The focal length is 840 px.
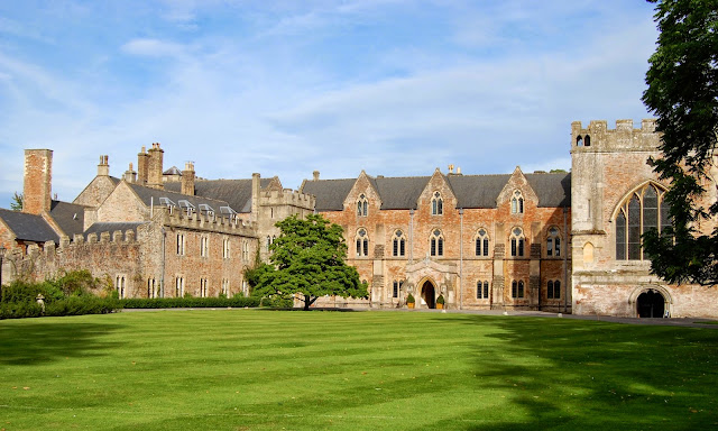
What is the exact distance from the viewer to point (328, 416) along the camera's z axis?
45.9ft

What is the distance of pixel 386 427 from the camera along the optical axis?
13.3m

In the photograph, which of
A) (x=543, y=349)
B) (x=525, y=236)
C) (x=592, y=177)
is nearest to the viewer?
(x=543, y=349)

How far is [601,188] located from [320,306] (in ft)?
85.7

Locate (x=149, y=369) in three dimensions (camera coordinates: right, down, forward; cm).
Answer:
(-474, 349, 1902)

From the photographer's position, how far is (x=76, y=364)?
1986cm

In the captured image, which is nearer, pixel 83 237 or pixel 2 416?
pixel 2 416

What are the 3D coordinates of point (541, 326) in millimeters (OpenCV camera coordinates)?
(8250, 5001, 38000)

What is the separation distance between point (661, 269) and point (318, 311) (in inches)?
1160

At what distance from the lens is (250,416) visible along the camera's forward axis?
1390 cm

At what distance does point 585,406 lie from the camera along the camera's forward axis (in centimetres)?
1555

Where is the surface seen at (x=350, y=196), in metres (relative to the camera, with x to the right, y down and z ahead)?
(-0.77, -1.69, 76.50)

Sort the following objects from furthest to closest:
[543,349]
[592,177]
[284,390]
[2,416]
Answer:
[592,177], [543,349], [284,390], [2,416]

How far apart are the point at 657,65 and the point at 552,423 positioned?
734 inches

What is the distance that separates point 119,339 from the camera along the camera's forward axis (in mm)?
26656

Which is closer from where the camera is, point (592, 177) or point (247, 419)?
point (247, 419)

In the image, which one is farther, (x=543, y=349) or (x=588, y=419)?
(x=543, y=349)

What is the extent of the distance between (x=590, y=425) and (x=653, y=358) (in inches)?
425

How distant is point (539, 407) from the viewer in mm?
15305

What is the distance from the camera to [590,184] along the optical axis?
192ft

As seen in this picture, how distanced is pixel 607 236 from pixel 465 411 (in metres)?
45.7

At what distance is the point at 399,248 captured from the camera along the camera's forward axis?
244 ft

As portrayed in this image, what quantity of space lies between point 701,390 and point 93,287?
47.8 metres
